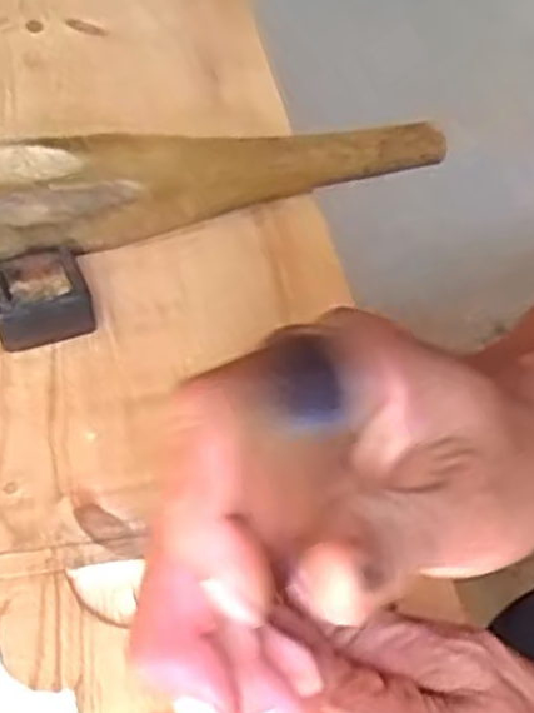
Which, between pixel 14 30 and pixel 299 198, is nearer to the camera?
pixel 299 198

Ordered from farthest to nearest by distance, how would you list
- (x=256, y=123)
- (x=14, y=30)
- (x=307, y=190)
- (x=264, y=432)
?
(x=14, y=30)
(x=256, y=123)
(x=307, y=190)
(x=264, y=432)

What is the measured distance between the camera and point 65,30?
28.47 inches

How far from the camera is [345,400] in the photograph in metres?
0.235

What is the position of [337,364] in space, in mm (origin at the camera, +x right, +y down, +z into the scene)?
(17, 2, 235)

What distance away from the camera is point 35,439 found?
0.452 m

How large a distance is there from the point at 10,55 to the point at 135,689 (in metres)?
0.495

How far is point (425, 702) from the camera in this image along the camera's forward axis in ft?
0.847

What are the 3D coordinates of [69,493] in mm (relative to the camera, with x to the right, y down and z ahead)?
(-87, 60, 432)

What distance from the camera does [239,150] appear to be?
55.2cm

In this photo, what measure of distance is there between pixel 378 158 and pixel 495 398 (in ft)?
1.156

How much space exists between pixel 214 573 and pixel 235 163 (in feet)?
1.232

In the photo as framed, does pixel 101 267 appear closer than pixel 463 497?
No

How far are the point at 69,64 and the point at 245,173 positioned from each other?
0.216 m

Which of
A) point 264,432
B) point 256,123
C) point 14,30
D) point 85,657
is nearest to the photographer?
point 264,432

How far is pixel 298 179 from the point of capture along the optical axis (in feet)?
1.858

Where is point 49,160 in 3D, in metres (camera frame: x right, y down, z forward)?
(-0.118, -0.106, 0.531)

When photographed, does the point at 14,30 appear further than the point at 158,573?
Yes

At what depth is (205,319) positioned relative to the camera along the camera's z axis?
0.504 meters

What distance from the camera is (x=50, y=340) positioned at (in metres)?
0.492

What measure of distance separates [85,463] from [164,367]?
6.5cm

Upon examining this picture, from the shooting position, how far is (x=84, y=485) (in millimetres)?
434

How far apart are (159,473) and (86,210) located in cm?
16.0
